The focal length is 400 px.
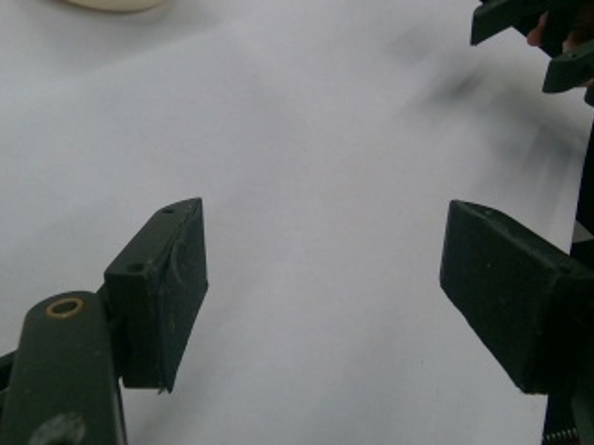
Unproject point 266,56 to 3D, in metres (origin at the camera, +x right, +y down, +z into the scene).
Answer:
(-0.020, -0.106, 0.256)

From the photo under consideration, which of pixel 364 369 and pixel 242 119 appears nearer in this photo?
pixel 364 369

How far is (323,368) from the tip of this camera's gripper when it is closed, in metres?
0.080

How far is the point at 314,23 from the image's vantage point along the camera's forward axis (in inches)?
11.83

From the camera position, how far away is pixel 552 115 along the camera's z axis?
38.9 centimetres

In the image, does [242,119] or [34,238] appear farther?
[242,119]

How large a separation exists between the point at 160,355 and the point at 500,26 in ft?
1.055

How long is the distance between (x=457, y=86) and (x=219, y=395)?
31.2 centimetres

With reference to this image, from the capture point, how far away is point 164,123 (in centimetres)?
19.5

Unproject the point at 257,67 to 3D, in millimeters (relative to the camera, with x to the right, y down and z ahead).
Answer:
(-25, -95, 246)

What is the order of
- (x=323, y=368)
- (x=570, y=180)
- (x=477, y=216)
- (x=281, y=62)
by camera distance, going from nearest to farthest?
(x=477, y=216)
(x=323, y=368)
(x=281, y=62)
(x=570, y=180)

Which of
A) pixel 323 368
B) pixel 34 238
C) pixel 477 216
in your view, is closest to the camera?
pixel 477 216

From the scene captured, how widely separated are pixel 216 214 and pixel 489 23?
24.4cm

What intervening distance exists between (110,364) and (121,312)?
1.6 centimetres

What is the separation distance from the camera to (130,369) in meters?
0.074

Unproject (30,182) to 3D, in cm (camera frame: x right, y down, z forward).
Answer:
(-10.4, -1.6, 15.3)

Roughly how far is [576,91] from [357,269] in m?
0.401

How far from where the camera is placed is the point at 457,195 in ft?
0.875

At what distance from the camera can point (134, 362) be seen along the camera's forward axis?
0.073 meters

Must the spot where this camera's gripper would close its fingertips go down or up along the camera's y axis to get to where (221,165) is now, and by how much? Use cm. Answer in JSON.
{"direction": "up", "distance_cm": 3.0}

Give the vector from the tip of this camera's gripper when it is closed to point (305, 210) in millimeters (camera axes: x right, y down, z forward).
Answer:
(-2, -8, 93)

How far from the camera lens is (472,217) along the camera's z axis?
95 millimetres

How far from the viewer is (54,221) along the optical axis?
149 millimetres

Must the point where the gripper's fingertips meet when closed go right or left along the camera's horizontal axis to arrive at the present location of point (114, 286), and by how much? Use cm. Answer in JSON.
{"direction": "left", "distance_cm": 3.8}

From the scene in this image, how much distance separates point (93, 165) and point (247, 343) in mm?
99

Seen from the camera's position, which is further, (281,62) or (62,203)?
(281,62)

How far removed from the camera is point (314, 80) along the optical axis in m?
0.264
